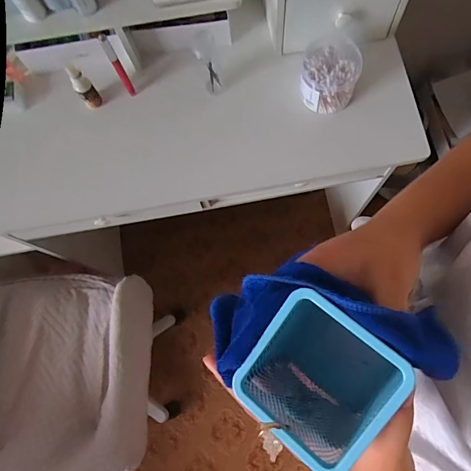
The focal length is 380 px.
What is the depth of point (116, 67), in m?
0.625
